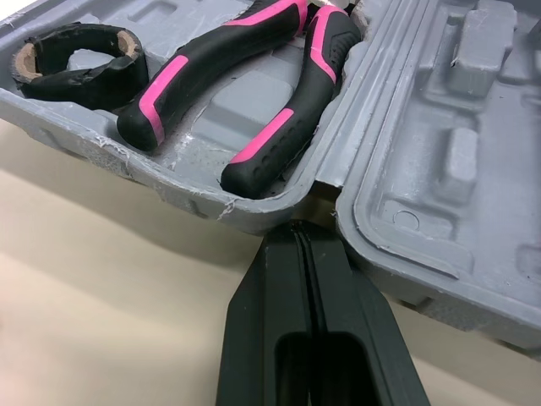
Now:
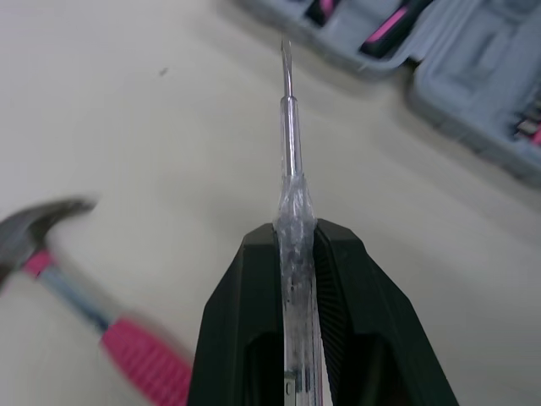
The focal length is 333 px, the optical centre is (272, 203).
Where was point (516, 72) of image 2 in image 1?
[511, 185]
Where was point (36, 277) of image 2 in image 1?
out of view
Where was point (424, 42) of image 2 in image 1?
[338, 155]
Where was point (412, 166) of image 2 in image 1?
out of view
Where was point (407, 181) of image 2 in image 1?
out of view
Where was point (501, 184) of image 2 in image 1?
out of view
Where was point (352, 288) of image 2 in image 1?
on the gripper
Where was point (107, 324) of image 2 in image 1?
out of view
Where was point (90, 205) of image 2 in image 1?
out of view
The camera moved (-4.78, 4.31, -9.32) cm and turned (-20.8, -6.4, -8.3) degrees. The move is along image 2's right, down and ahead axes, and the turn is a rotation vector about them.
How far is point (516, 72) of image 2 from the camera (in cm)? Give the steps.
In image 1: (511, 185)
Lens distortion: small
Without the rotation = (511, 185) rotated by (20.8, 6.4, 8.3) degrees = (604, 93)
Disparity in x = 604 - 516 = 88 px
Pixels from centre = 604 - 272 = 332 px
Depth = (focal length × move right - pixels from centre × move ahead) / disparity = (333 × (-4.78) - 332 × (-9.32)) / 88 = (-1591.74 - (-3094.24)) / 88 = 1502.5 / 88 = 17.1 cm
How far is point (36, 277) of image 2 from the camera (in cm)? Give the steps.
In image 1: out of view, so can't triangulate
Depth by eye ≈ 16.2 cm
